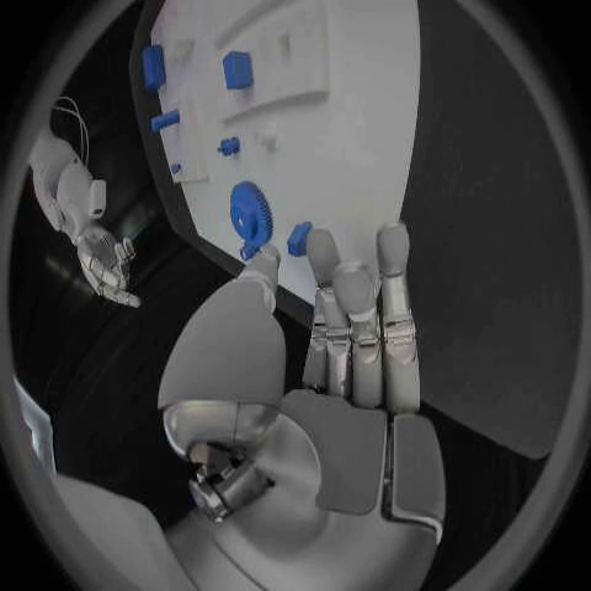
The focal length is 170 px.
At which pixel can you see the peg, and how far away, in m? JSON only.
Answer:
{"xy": [299, 238], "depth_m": 0.127}

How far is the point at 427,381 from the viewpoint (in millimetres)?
148

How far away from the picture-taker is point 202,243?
33.3 centimetres

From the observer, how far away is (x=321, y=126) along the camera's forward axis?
3.30 inches

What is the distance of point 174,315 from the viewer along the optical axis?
671mm

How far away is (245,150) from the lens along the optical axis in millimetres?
128

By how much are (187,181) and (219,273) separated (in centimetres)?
61.8

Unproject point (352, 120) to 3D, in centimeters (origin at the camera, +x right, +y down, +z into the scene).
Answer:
(3.1, -8.1, 7.2)

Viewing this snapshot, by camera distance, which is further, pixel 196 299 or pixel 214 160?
pixel 196 299

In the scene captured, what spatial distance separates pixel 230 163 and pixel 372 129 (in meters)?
0.143

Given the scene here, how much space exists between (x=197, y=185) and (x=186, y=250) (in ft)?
3.074

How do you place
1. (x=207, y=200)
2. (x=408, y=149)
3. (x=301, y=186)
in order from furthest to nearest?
(x=207, y=200), (x=301, y=186), (x=408, y=149)

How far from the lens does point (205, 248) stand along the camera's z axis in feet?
1.100

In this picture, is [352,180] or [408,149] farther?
[352,180]

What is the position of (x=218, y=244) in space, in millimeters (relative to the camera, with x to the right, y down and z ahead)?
(-142, -74, 272)

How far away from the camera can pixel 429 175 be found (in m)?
0.069

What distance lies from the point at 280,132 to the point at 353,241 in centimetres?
8.7

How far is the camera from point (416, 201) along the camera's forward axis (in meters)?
0.082
